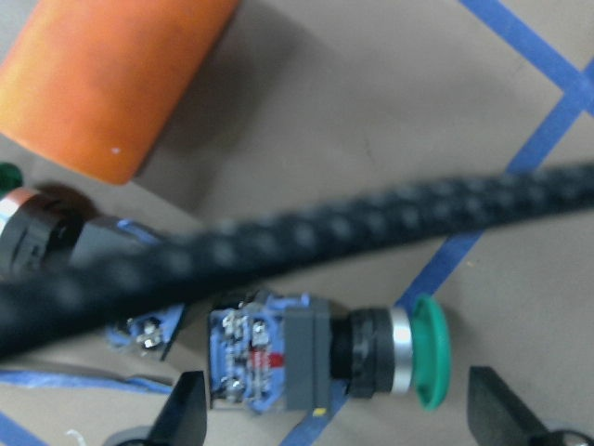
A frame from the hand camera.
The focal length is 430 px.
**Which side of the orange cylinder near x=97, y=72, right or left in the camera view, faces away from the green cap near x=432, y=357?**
left

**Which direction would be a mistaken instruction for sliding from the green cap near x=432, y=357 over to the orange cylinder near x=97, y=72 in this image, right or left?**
right

